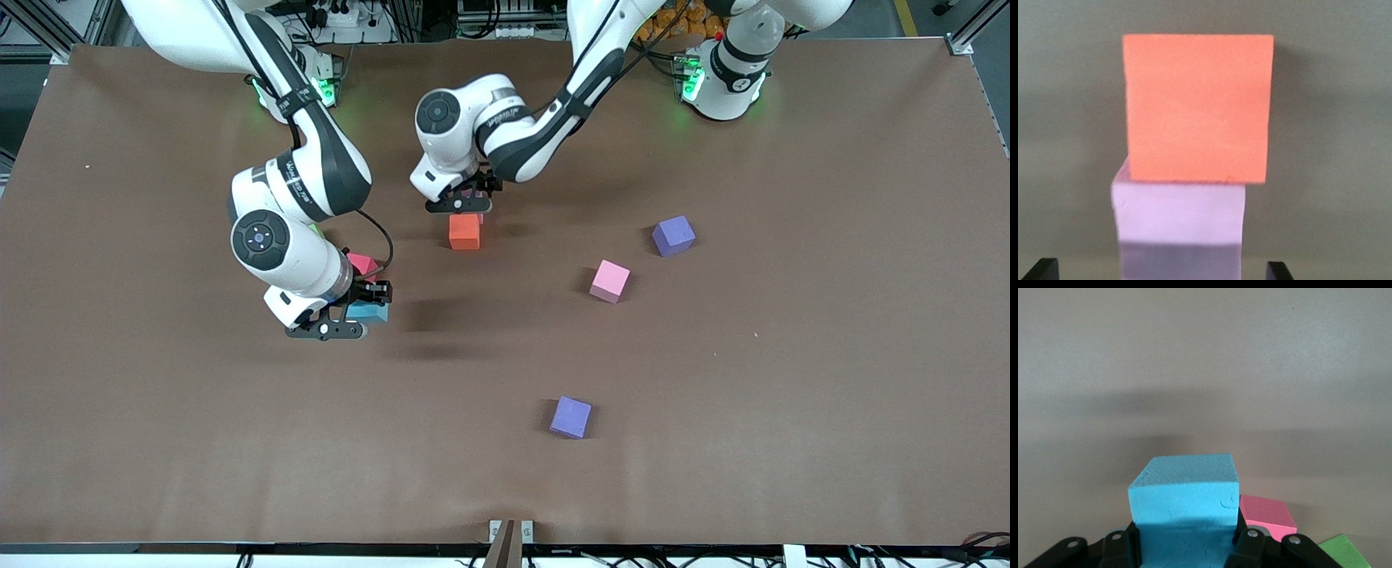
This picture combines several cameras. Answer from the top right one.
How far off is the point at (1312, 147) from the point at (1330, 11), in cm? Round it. 7 cm
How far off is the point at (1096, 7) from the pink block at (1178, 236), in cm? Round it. 13 cm
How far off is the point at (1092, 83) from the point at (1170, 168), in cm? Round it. 8 cm
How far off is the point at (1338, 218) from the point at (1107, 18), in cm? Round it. 18 cm
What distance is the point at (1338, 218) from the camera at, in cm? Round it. 22 cm
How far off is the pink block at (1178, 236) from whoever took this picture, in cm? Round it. 16 cm
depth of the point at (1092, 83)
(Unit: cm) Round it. 20 cm
